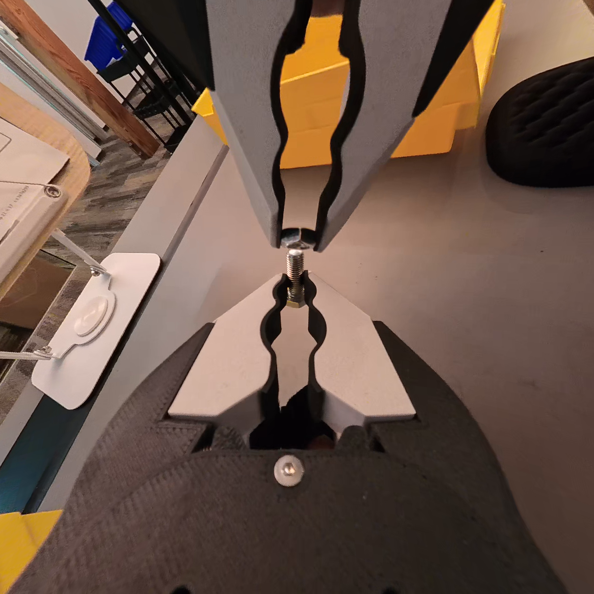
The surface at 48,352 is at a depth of 34.9 cm.
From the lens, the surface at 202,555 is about 4.0 cm away.
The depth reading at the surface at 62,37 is 319.7 cm.
